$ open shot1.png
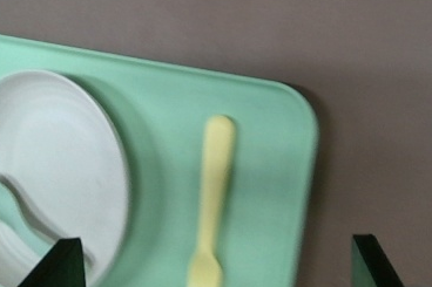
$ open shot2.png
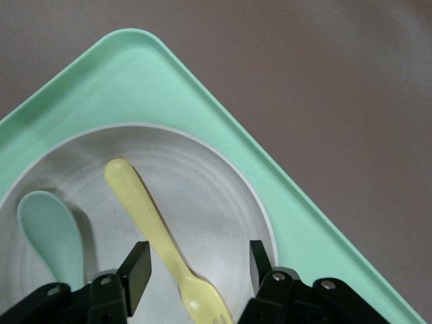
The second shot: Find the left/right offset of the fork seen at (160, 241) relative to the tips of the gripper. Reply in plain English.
Best guess: 3.3 centimetres left.
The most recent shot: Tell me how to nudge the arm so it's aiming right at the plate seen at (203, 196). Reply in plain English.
It needs 0.0 centimetres right and 2.9 centimetres up.
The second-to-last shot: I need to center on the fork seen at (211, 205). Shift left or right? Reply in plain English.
Left, no doubt.
